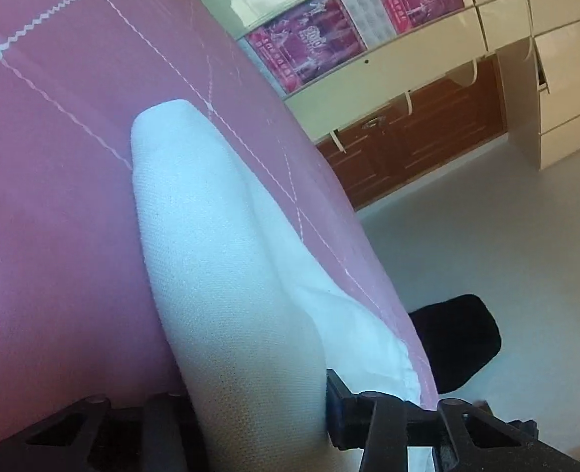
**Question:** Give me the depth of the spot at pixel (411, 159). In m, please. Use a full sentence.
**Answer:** Seen from the camera, the spot at pixel (411, 159) lies at a depth of 2.899 metres.

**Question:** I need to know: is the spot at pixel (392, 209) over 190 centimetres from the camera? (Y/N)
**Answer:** Y.

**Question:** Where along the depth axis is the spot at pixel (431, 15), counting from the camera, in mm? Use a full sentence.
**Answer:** Looking through the camera, the spot at pixel (431, 15) is about 1530 millimetres away.

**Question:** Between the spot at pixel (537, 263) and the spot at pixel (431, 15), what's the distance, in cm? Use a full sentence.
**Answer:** The spot at pixel (431, 15) lies at a distance from the spot at pixel (537, 263) of about 189.1 centimetres.

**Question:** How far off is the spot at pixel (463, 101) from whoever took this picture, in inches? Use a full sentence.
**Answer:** Relative to the camera, the spot at pixel (463, 101) sits at a depth of 99.5 inches.

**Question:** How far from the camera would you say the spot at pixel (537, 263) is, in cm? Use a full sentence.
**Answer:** Seen from the camera, the spot at pixel (537, 263) lies at a depth of 235.7 centimetres.

